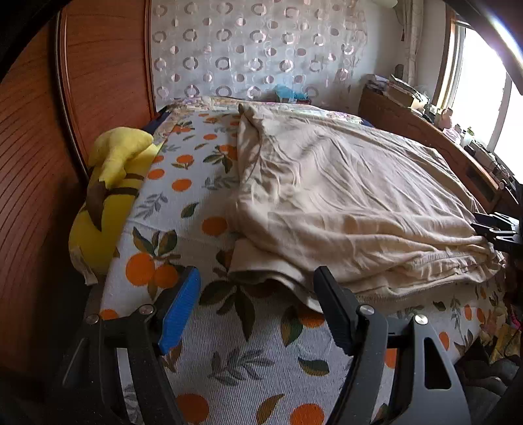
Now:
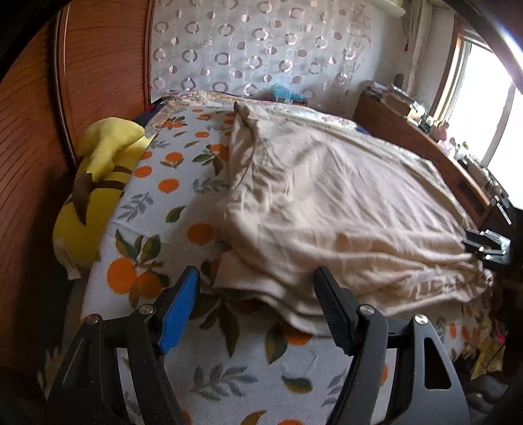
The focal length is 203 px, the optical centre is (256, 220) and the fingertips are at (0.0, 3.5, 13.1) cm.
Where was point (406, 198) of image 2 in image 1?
[413, 184]
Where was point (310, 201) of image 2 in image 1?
[318, 190]
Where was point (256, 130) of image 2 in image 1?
[261, 128]
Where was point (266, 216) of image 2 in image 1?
[276, 205]
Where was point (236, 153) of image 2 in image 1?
[244, 151]
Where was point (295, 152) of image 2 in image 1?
[300, 147]
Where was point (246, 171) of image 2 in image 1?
[255, 166]
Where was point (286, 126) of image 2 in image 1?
[290, 124]
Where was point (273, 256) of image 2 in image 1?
[284, 238]
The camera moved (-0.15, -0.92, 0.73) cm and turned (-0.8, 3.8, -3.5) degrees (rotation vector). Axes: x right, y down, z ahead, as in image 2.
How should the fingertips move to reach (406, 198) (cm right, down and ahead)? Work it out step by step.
In image 1: (413, 184)
Lens distortion: too large to triangulate
Depth ≈ 23.8 cm
Right of the camera ≈ 22.3 cm
Down from the camera ≈ -3.2 cm
From the fingertips = (right, down, depth) - fingertips = (22.3, -3.2, 23.8) - (0.0, 3.5, 13.1) = (22.3, -6.7, 10.7) cm
Would the fingertips close on that exact spot? no
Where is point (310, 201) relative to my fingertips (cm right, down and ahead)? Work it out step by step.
In image 1: (318, 190)
Lens distortion: small
Without the rotation = (318, 190) rotated by (0.8, -3.8, 3.5) degrees = (305, 191)
Disparity in y = 191 - 201 = -10 px
Pixels from centre = 191 - 220 = -29 px
Depth = (focal length * move down - pixels from centre * move ahead) / disparity = (203 * (-0.92) - (-29) * 0.73) / (-10) = (-186.76 - (-21.17)) / (-10) = -165.59 / (-10) = 16.6 cm
Right of the camera ≈ 4.6 cm
Down from the camera ≈ -1.5 cm
From the fingertips = (right, down, depth) - fingertips = (4.6, -1.5, 16.6) - (0.0, 3.5, 13.1) = (4.6, -5.0, 3.5) cm
Would the fingertips close on that exact spot? no
